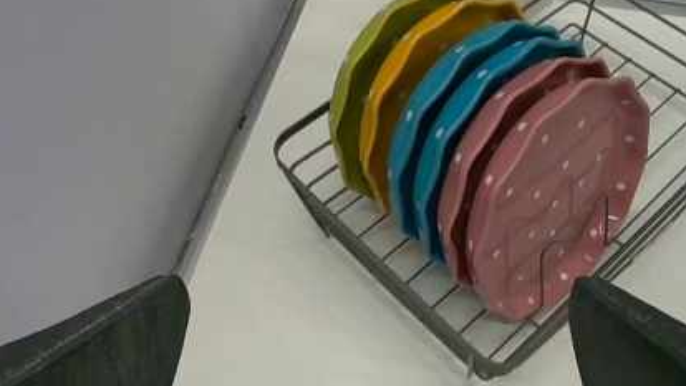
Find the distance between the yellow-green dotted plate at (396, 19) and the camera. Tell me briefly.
Estimated at 46.0 cm.
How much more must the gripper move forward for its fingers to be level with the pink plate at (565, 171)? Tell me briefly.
Around 22.8 cm to go.
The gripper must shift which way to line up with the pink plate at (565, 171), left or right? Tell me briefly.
Right, no doubt.
